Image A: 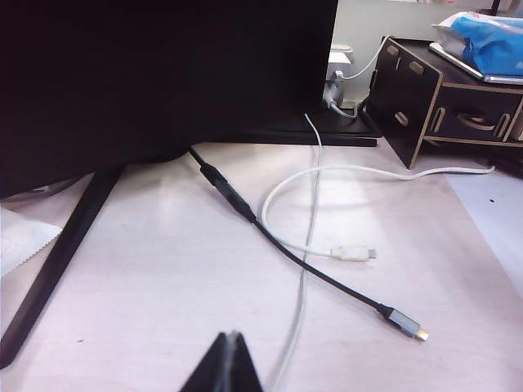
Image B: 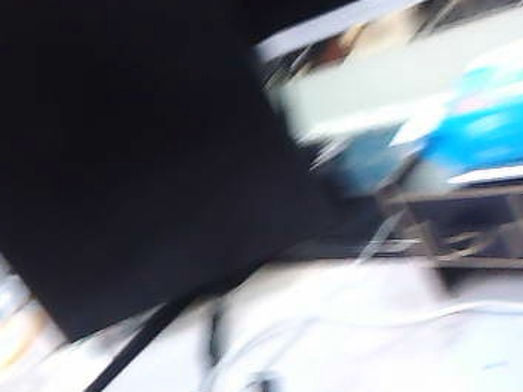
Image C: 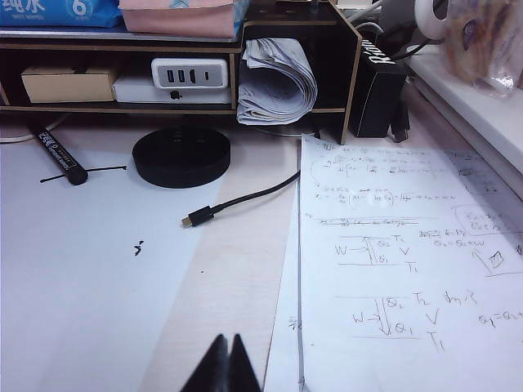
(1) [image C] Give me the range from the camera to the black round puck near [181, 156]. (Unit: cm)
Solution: around 39.3 centimetres
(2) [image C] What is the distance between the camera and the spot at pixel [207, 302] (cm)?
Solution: around 25.3 centimetres
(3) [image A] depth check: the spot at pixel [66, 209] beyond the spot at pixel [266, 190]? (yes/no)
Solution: no
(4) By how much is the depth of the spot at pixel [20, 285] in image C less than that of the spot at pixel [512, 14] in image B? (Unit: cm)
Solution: 38.5 centimetres
